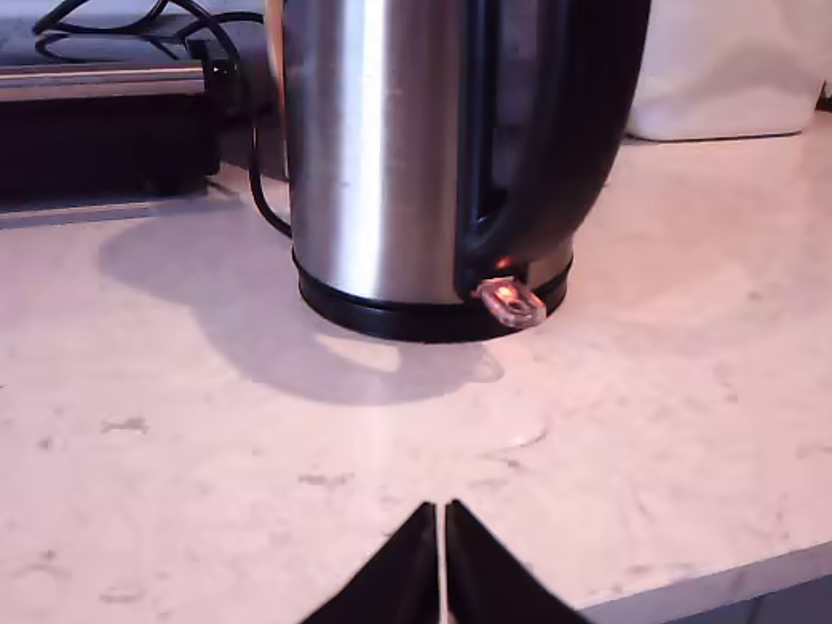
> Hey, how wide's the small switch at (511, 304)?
2.0cm
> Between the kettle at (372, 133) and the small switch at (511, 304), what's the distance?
9.2cm
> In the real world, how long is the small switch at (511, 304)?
2.9cm
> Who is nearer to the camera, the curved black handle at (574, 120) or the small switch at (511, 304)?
The curved black handle
